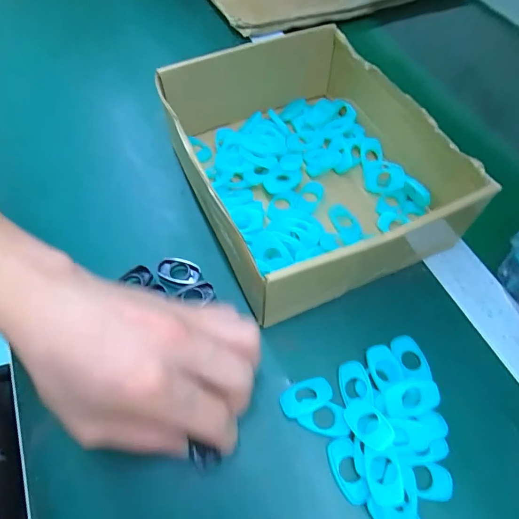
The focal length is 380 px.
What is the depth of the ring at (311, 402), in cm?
23.2
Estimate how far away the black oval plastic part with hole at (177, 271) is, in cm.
27.8
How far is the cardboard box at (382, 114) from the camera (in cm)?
29.6
